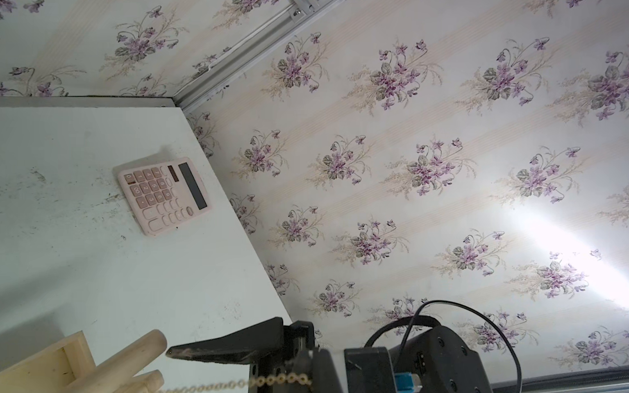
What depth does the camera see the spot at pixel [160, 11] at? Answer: 0.434m
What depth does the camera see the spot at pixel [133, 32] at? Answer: 0.444m
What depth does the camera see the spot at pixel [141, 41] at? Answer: 0.471m
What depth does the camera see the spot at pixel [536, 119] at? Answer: 0.578m
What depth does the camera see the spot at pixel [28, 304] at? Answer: 0.323m
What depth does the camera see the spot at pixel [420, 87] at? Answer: 0.614m
